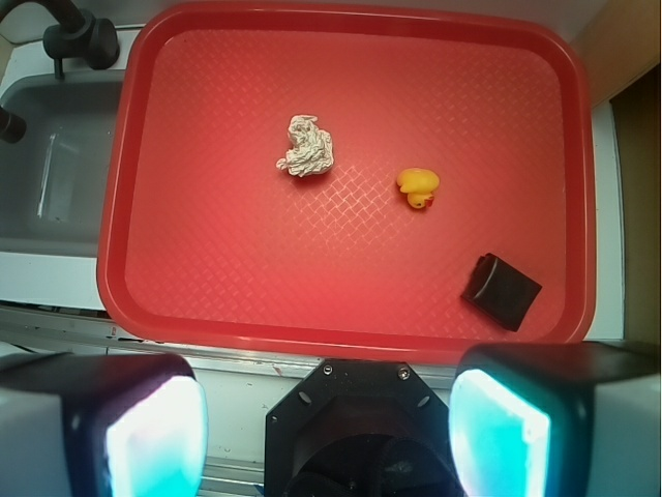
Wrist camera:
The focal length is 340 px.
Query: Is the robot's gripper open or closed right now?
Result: It is open
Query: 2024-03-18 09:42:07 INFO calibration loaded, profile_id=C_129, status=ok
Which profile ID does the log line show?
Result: C_129
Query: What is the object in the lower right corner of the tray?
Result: It is a small black box-shaped object.
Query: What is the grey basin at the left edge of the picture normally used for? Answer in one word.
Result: Washing
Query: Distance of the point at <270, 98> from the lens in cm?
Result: roughly 29.8 centimeters
